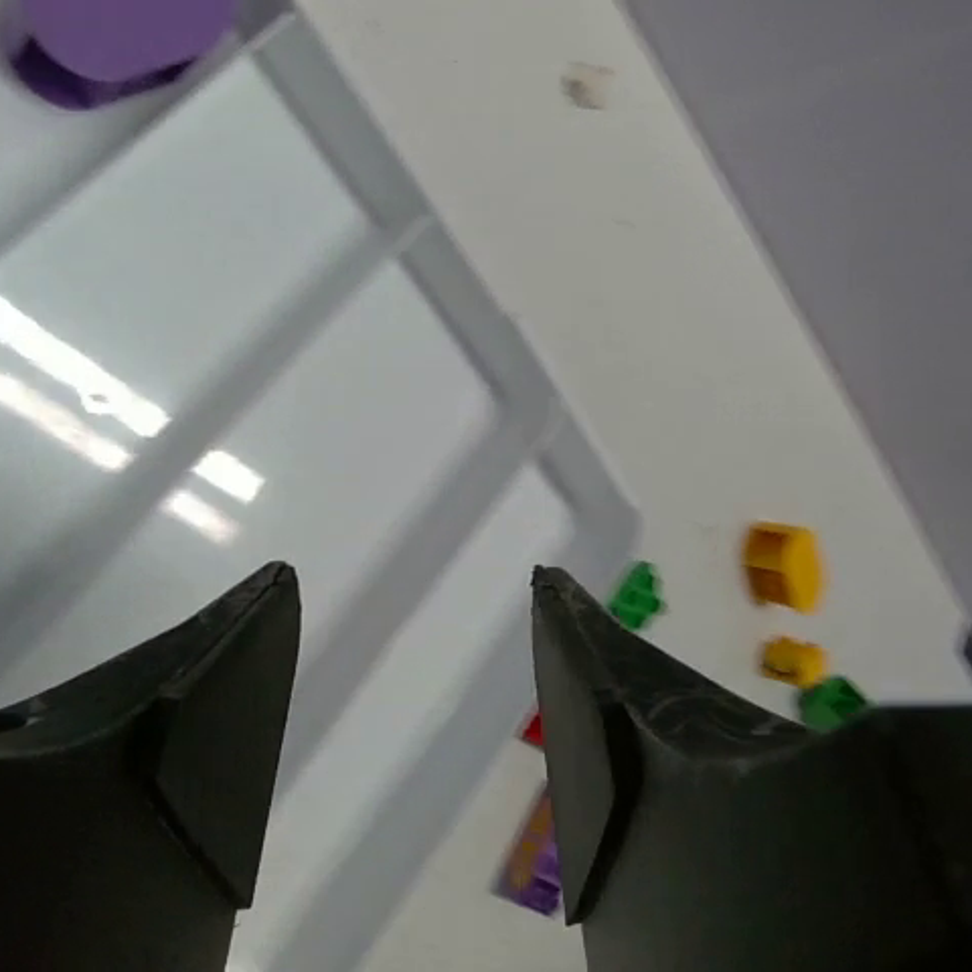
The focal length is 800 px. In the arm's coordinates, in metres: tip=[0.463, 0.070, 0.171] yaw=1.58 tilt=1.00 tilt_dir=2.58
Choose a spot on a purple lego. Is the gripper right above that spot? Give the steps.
Purple lego: pixel (114, 37)
Where the gripper would land: (136, 507)
Offset right in the picture ≈ -0.015 m
Offset up in the picture ≈ 0.136 m
Picture right, in the arm's axes = (cos(yaw), sin(yaw)) = (cos(1.58), sin(1.58)) = (-0.009, 1.000)
Picture up, in the arm's axes = (-sin(yaw), cos(yaw)) = (-1.000, -0.009)
Move = offset right × picture right + offset up × picture up = -0.015 × (-0.009, 1.000) + 0.136 × (-1.000, -0.009) = (-0.136, -0.016) m
Goal = tip + move = (0.463, 0.070) + (-0.136, -0.016) = (0.327, 0.054) m
Distance to move = √((-0.136)² + (-0.016)²) = 0.137 m
Lined up (within 0.02 m)? 0.137 ≥ 0.02, so no
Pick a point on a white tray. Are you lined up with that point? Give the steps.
White tray: pixel (478, 355)
Where the gripper would land: (136, 507)
Offset right in the picture ≈ 0.149 m
Offset up in the picture ≈ 0.058 m
Picture right, in the arm's axes = (cos(yaw), sin(yaw)) = (cos(1.58), sin(1.58)) = (-0.009, 1.000)
Picture up, in the arm's axes = (-sin(yaw), cos(yaw)) = (-1.000, -0.009)
Move = offset right × picture right + offset up × picture up = 0.149 × (-0.009, 1.000) + 0.058 × (-1.000, -0.009) = (-0.059, 0.148) m
Goal = tip + move = (0.463, 0.070) + (-0.059, 0.148) = (0.404, 0.218) m
Distance to move = √((-0.059)² + 0.148²) = 0.159 m
Lined up (within 0.02 m)? 0.159 ≥ 0.02, so no
